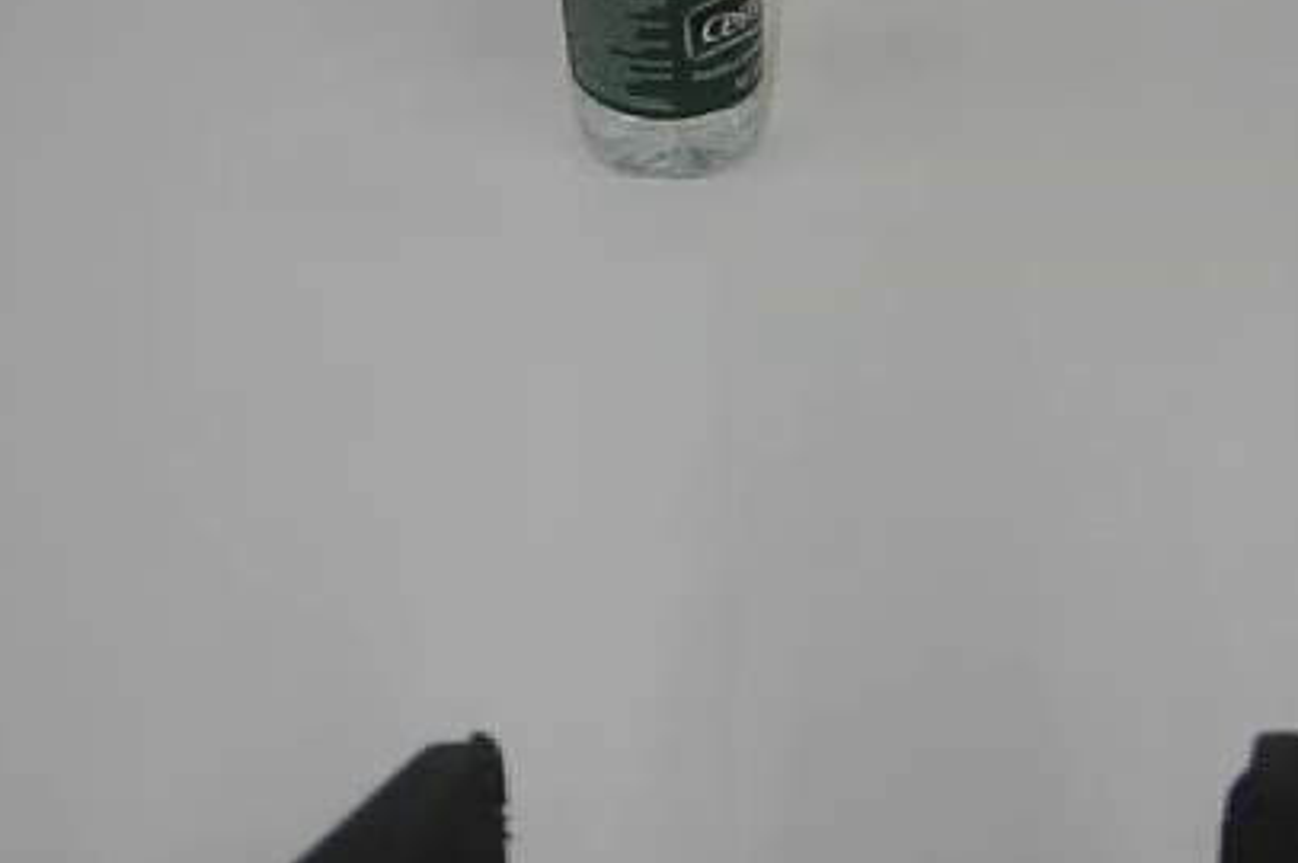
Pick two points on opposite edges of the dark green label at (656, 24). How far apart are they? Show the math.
True span ≈ 5.6 cm
Edges: (568, 26), (763, 23)
Span in the image = √((763 − 568)² + (26 − 23)²) = 195 px
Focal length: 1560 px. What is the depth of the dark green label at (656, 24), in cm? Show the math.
Distance = focal length × true span ÷ span in the image = 1560 × 5.6 ÷ 195 = 44.8 cm
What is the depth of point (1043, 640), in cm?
39.5
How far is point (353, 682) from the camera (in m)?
0.380
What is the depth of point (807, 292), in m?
0.464
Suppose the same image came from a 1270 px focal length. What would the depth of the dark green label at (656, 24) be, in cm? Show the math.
Distance = focal length × true span ÷ span in the image = 1270 × 5.6 ÷ 195 = 36.5 cm
